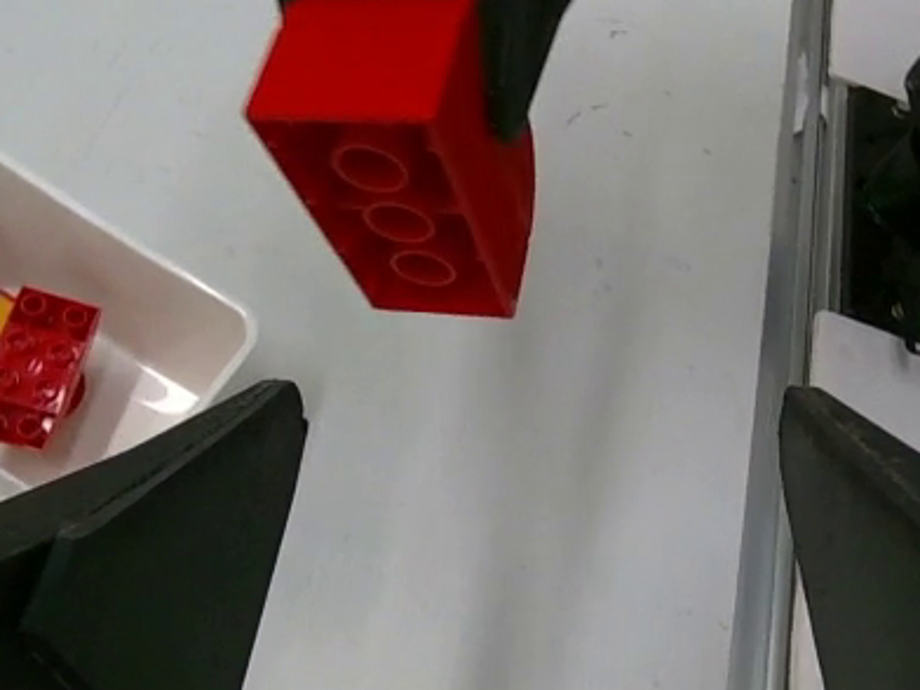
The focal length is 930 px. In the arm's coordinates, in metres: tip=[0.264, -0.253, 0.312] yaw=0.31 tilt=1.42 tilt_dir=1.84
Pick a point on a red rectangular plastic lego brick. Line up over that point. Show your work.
Red rectangular plastic lego brick: pixel (364, 106)
Spot straight below the gripper: (357, 676)
Gap right in the picture: about -0.033 m
Gap up in the picture: about 0.034 m
Picture right, in the arm's axes = (cos(yaw), sin(yaw)) = (cos(0.31), sin(0.31)) = (0.952, 0.305)
Picture up, in the arm's axes = (-sin(yaw), cos(yaw)) = (-0.305, 0.952)
Move = gap right * picture right + gap up * picture up = -0.033 * (0.952, 0.305) + 0.034 * (-0.305, 0.952) = (-0.042, 0.022) m
Goal = tip + move = (0.264, -0.253) + (-0.042, 0.022) = (0.222, -0.231) m
Distance to move = sqrt((-0.042)^2 + 0.022^2) = 0.047 m
Lined up before the move (within 0.02 m)? 0.047 >= 0.02, so no
